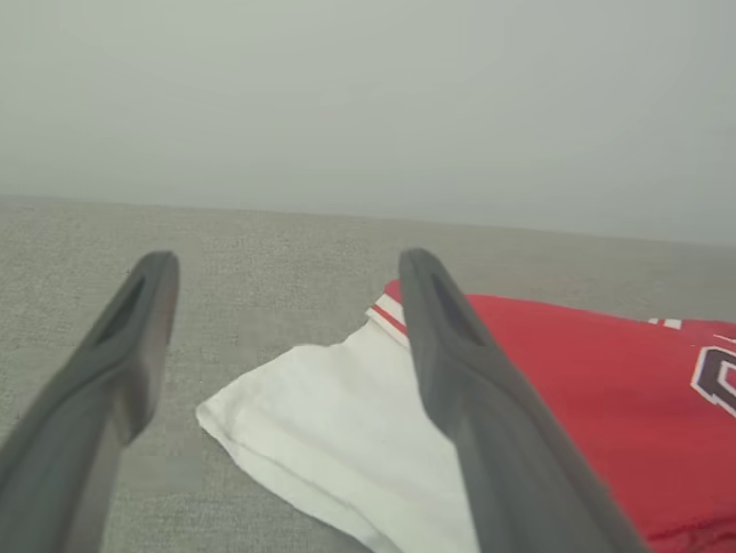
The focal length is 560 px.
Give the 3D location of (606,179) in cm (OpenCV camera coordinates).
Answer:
(27.5, -11.4, 67.3)

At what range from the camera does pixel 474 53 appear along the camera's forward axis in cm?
56.7

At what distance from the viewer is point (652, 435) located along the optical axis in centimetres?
24.2

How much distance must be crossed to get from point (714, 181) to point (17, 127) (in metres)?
0.795

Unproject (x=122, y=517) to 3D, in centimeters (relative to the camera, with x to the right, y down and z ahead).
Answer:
(-9.5, 9.3, 21.4)

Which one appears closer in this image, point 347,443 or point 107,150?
point 347,443

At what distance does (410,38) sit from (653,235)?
403 mm

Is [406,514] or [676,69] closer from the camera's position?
[406,514]

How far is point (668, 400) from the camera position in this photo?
24.6 centimetres

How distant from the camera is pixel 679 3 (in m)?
0.572

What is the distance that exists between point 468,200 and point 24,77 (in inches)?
19.47

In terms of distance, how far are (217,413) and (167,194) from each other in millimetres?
402

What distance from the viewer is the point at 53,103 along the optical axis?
526 millimetres

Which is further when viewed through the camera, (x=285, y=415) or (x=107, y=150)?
(x=107, y=150)

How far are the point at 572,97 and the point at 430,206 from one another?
19.0cm

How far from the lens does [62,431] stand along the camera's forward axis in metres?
0.065

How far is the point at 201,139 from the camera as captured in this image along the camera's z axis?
0.571 m

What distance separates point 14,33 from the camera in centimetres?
48.5

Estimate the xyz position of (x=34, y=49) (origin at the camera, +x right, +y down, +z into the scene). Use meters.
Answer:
(-0.325, -0.221, 0.496)

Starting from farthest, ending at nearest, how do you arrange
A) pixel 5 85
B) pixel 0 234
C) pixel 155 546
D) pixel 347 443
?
pixel 5 85 > pixel 0 234 > pixel 347 443 > pixel 155 546

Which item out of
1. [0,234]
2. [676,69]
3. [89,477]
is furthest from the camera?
[676,69]

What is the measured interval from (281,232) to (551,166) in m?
0.370

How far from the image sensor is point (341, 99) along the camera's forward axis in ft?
1.875
